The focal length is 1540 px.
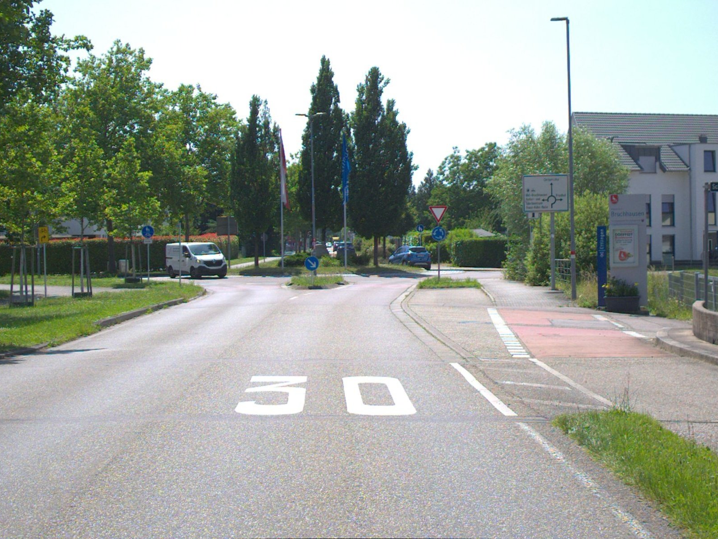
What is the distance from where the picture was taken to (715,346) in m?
21.1

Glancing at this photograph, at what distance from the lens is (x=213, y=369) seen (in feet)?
59.7

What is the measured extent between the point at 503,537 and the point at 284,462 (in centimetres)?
280

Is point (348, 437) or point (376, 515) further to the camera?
point (348, 437)

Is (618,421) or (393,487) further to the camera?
(618,421)

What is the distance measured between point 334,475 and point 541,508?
5.44 feet

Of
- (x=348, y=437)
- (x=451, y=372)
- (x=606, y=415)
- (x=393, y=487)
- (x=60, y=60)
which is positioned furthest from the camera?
(x=60, y=60)

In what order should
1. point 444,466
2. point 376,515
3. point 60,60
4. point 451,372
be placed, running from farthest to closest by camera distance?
point 60,60, point 451,372, point 444,466, point 376,515

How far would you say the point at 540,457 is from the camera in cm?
1087

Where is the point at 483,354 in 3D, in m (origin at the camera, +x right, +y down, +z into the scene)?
(1.74, 1.17, 21.48)

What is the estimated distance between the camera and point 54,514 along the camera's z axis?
8455 mm

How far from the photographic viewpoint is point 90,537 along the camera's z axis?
26.0ft

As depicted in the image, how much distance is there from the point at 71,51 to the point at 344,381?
28141 millimetres

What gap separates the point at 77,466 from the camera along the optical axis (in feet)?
33.7

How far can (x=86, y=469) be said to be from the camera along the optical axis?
10122 millimetres

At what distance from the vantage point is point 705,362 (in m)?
19.8

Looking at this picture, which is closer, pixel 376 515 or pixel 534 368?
pixel 376 515

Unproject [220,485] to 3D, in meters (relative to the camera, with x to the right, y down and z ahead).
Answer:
(-0.85, 1.32, 9.44)

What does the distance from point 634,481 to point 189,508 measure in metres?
2.87

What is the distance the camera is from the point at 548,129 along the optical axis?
65.5 m

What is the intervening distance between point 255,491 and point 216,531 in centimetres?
119

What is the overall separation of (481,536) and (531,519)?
557 millimetres

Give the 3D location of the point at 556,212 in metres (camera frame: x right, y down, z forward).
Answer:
(7.50, -2.17, 58.48)
